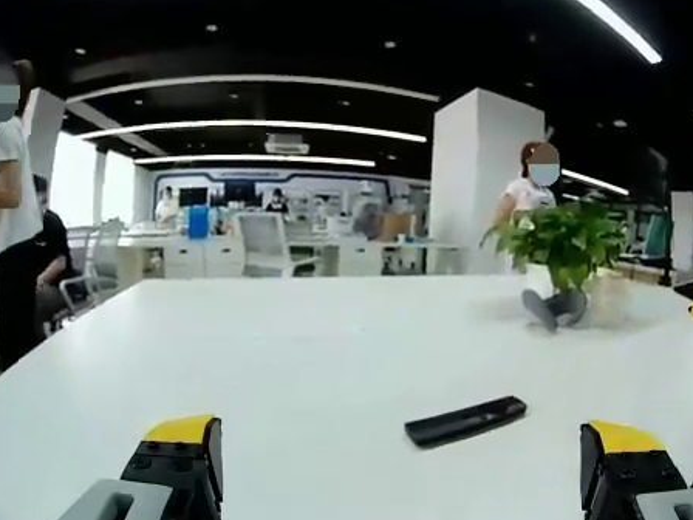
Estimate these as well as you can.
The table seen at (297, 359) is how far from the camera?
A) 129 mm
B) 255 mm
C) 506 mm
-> C
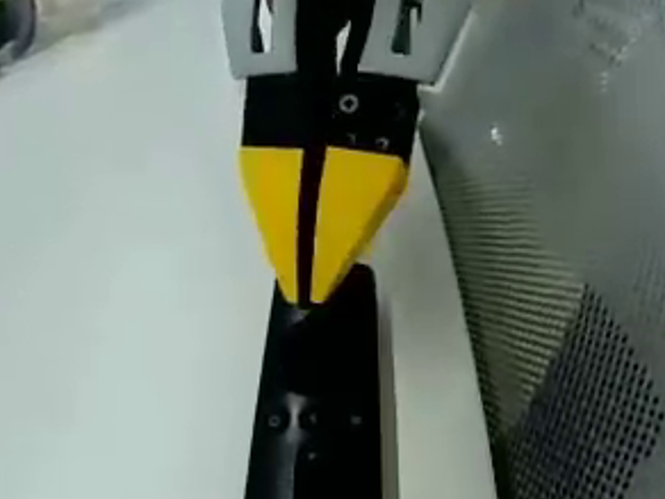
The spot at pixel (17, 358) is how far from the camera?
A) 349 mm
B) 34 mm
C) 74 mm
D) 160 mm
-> D
